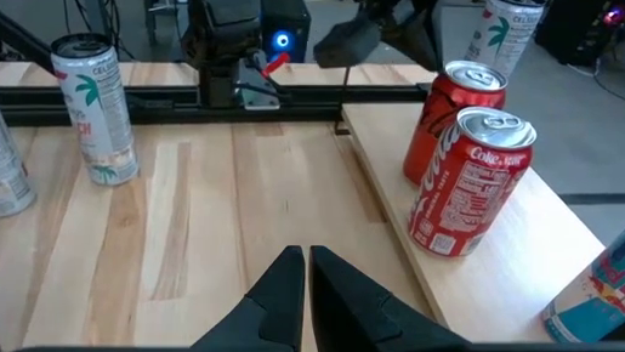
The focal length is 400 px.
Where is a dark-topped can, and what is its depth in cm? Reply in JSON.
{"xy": [85, 60], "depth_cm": 35.2}
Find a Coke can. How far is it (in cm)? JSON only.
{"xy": [481, 159], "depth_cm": 27.9}
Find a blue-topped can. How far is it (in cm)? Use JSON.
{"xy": [615, 291], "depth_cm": 25.1}
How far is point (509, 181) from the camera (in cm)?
28.6
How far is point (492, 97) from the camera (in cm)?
33.6
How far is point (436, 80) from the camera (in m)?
0.356
